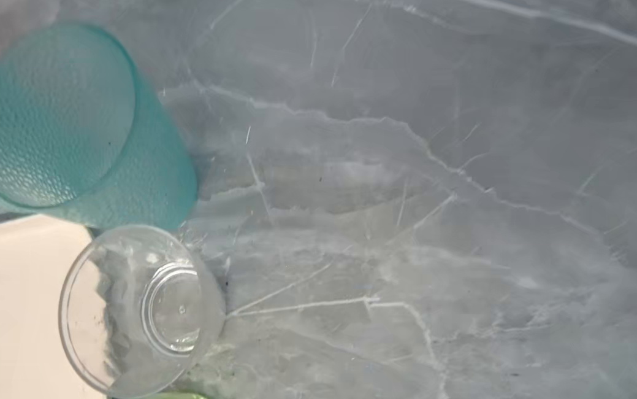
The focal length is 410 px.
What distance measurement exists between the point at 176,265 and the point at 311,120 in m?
0.12

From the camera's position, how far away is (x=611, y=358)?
0.798 ft

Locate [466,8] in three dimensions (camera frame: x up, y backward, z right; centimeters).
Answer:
(11.3, -29.5, 9.0)

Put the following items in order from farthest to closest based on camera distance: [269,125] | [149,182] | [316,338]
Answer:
[269,125] > [316,338] > [149,182]

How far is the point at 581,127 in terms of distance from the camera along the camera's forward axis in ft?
0.90

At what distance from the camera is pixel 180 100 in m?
0.28

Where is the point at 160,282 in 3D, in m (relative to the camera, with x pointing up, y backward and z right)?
(-0.050, -0.252, -0.103)

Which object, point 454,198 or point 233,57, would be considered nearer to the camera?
point 454,198

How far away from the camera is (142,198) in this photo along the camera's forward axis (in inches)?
7.36

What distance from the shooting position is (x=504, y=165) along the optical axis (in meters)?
0.27

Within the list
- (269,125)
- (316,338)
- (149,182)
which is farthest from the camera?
(269,125)

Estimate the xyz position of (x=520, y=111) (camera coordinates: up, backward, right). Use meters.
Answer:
(0.048, -0.277, 0.116)

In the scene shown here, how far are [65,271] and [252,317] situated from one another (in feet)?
0.43

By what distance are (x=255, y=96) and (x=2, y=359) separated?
241 mm

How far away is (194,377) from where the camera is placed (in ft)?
0.79

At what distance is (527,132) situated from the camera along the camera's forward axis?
0.27 metres

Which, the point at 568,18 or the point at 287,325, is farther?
the point at 568,18

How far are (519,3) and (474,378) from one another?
216 millimetres

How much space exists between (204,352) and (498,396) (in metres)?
0.17

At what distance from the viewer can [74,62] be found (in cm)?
16.8

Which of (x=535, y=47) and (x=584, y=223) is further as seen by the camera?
(x=535, y=47)

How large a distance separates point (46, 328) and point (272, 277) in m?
0.16

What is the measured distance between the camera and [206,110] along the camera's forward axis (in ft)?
0.93
